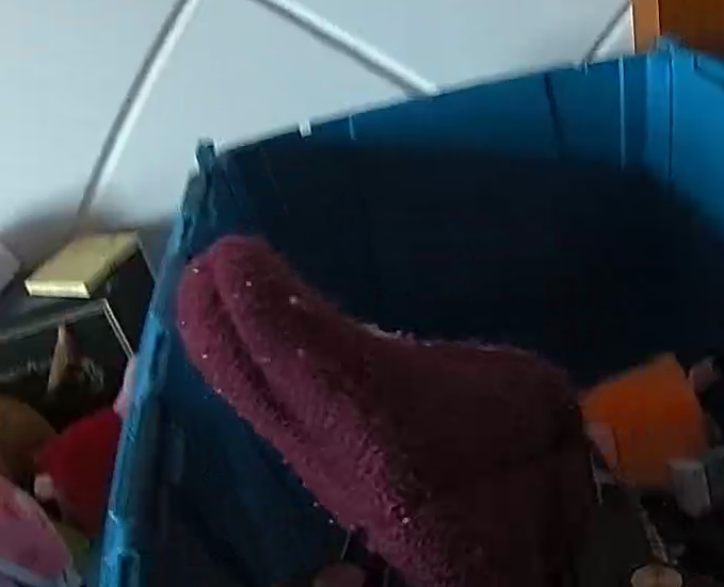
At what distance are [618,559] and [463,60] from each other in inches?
26.20

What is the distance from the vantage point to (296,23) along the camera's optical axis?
64.8cm

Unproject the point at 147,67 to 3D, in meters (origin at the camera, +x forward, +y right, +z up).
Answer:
(0.661, -0.242, 0.241)

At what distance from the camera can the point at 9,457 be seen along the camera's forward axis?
61.9 centimetres

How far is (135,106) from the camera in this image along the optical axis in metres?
0.682

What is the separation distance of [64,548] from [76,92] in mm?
472

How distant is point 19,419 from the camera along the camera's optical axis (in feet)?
2.140

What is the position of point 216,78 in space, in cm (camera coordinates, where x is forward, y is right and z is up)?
(67.6, -16.4, 23.0)

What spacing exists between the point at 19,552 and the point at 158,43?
20.26 inches

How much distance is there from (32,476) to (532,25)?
72.3 cm

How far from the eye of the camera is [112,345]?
676 mm

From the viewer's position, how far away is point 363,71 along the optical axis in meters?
0.679

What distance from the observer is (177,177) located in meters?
0.732

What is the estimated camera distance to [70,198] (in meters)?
0.733

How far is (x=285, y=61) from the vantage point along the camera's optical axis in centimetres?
67.0

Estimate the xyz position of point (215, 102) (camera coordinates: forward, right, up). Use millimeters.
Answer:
(690, -166, 206)

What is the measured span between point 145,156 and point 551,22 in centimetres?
47.7
